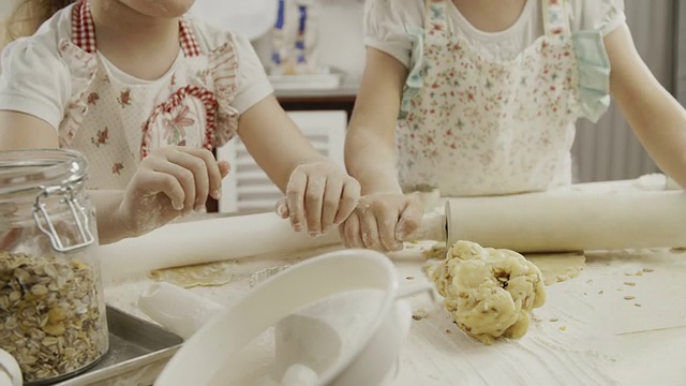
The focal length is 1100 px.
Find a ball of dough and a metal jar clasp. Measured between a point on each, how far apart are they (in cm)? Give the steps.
Ball of dough: pixel (489, 291), depth ≈ 78.4 cm
Metal jar clasp: pixel (50, 226), depth ≈ 71.0 cm
Offset across the image ≈ 29.7 cm
Depth offset = 78.4 − 71.0 = 7.4 cm
Straight-line distance = √(offset across the image² + depth offset²) = √(29.7² + 7.4²) = 30.6 cm
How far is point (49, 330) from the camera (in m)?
0.703
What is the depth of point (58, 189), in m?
0.718
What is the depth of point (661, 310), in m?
0.834
